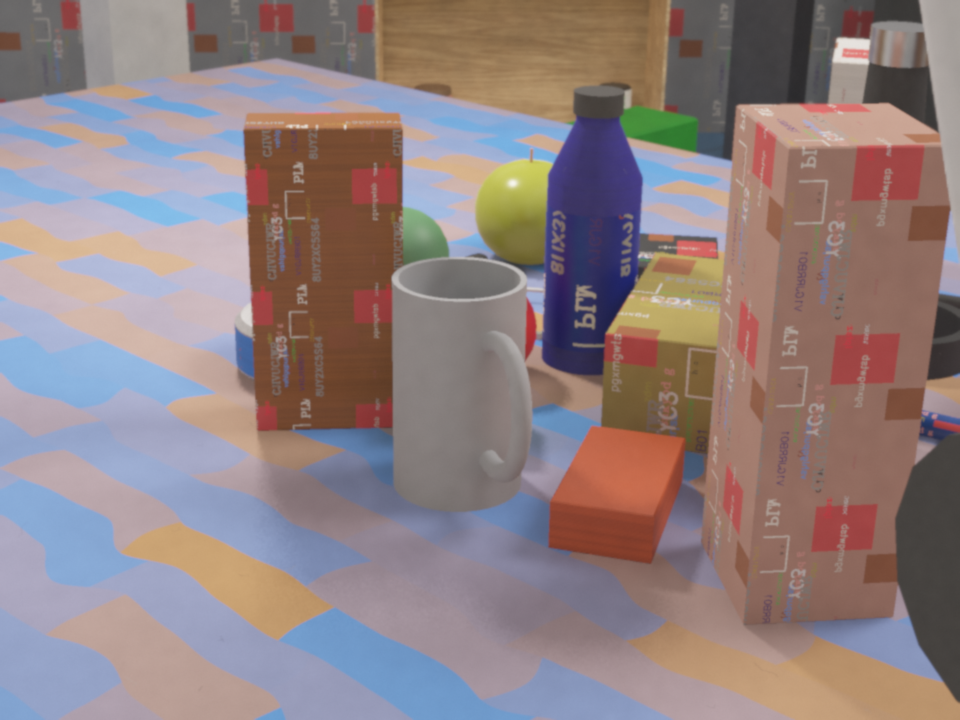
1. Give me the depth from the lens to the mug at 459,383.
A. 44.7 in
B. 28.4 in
B
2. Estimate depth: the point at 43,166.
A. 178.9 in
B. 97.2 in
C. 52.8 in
C
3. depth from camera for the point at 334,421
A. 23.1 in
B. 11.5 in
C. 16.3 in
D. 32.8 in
D
